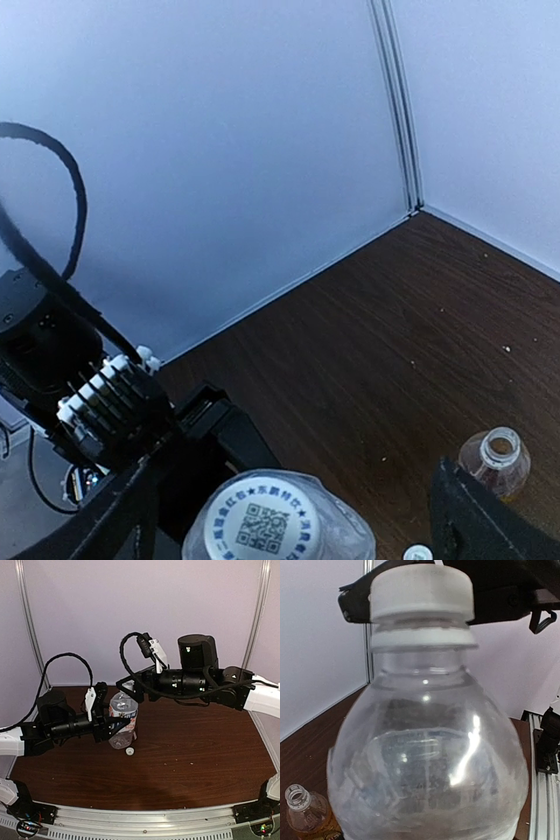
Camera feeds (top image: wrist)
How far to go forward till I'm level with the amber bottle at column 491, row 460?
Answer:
about 0.109 meters
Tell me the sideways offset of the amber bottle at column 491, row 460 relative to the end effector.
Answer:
right: 0.151 meters
